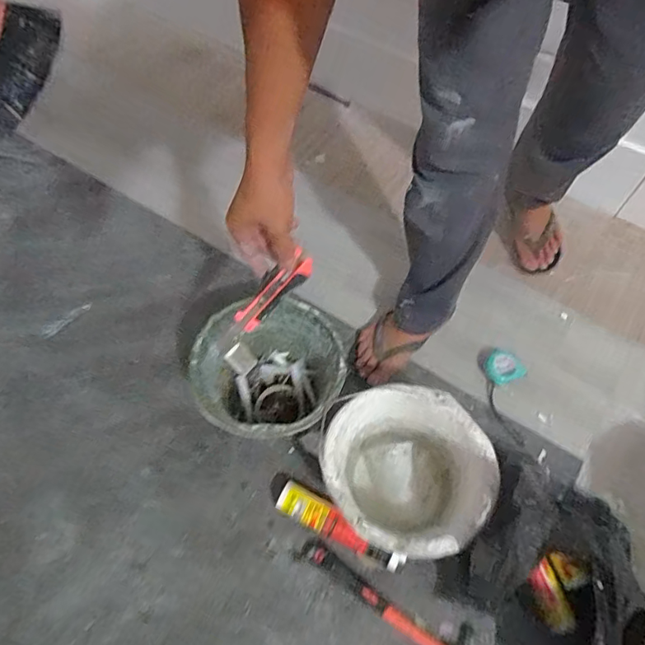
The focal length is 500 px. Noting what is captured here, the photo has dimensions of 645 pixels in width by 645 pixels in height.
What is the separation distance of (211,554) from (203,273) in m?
0.574

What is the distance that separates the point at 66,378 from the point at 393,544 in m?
0.693

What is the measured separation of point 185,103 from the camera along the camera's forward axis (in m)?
1.457

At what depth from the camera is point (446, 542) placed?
0.698 m

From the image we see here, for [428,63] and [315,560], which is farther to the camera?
[315,560]

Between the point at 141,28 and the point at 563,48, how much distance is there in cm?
125.2

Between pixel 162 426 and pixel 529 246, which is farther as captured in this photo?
pixel 529 246

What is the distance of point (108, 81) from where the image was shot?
139.1 centimetres

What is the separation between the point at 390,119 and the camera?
1.302 metres

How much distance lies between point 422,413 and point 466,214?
32.5 cm

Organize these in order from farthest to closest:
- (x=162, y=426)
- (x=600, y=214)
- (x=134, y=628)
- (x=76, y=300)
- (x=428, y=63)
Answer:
(x=600, y=214), (x=76, y=300), (x=162, y=426), (x=134, y=628), (x=428, y=63)

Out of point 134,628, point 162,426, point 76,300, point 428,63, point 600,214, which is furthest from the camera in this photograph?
point 600,214

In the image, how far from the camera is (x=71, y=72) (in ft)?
4.418

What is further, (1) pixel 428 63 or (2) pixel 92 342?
(2) pixel 92 342

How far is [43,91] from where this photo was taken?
128.9 centimetres

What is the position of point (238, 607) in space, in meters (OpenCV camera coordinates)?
(-0.133, 0.451, 0.792)

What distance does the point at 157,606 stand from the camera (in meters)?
0.784

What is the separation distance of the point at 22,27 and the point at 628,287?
1.603 meters

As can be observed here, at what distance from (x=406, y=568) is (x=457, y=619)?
4.03 inches

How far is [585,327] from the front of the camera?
41.88 inches

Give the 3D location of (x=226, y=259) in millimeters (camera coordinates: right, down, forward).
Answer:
(-217, -142, 1131)

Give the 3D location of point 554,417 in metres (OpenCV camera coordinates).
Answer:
(0.448, 0.183, 0.965)

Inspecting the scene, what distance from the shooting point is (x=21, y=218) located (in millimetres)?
1163
